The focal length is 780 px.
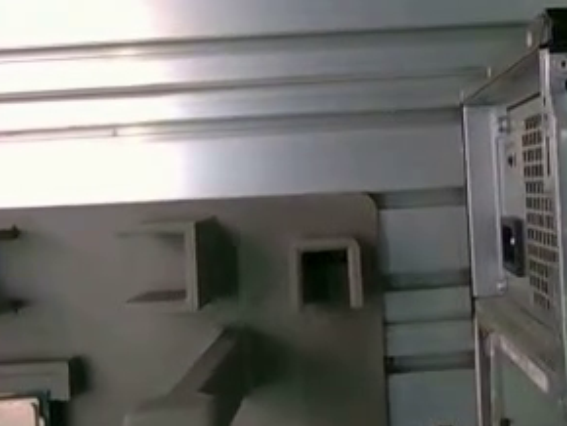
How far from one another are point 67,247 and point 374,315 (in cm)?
14.9

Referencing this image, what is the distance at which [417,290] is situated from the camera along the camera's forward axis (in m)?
0.375

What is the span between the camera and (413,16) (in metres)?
0.371

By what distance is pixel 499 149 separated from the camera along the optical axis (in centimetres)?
35.4

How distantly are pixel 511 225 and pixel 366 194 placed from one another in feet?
0.249

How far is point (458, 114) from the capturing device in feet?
1.215

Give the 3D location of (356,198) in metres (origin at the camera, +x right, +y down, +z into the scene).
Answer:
(0.036, -0.007, 0.370)

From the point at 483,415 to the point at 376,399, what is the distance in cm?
5.1

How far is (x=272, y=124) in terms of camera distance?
0.379m

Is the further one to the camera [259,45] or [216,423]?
[259,45]

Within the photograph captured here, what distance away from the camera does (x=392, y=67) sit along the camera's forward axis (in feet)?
1.222

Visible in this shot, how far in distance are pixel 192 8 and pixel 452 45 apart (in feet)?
0.422

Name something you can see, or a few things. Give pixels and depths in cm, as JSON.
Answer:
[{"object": "dull tray", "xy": [145, 331], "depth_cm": 37.9}]

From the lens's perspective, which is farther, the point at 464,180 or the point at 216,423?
the point at 464,180

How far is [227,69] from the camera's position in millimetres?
380

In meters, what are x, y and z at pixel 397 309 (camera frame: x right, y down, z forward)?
(0.056, 0.047, 0.376)

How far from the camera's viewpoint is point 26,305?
1.259 ft

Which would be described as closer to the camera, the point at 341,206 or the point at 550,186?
the point at 550,186
